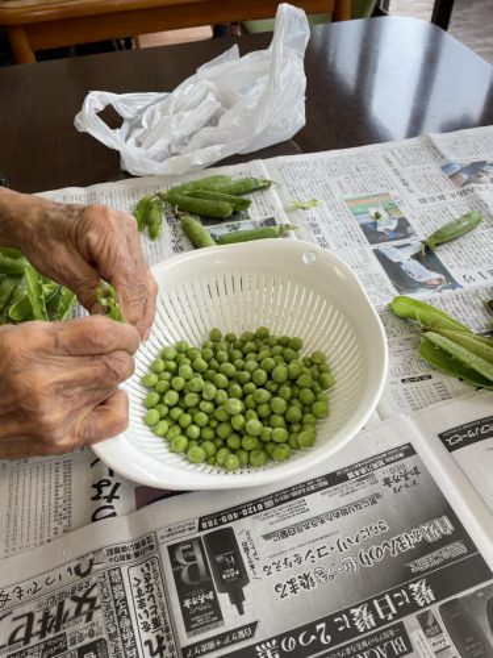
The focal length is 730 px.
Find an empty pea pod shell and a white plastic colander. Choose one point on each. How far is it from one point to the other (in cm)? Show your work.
Empty pea pod shell: at (423, 313), depth: about 51.1 cm
White plastic colander: at (249, 305), depth: about 52.4 cm
Difference in the image plane: about 12.3 cm
Depth difference = 52.4 - 51.1 = 1.3 cm
Total distance = sqrt(difference in the image plane^2 + depth difference^2) = sqrt(12.3^2 + 1.3^2) = 12.4 cm
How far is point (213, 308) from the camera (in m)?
0.521
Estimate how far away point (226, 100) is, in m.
0.675
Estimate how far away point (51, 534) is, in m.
0.421
